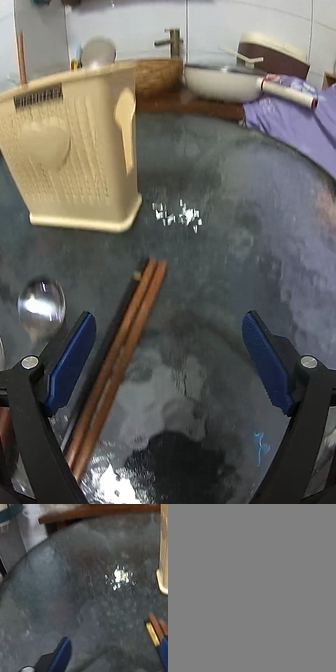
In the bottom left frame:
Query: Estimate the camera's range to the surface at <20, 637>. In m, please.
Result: Somewhere near 0.227 m.
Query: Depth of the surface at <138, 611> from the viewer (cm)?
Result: Looks like 21.9 cm.
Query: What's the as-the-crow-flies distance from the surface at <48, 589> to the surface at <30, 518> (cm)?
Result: Close to 68.5 cm.
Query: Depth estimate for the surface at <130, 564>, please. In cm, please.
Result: Roughly 30.9 cm from the viewpoint.
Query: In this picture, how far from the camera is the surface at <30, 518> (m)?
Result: 0.812 m or so.
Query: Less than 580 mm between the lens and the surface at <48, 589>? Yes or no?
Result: yes
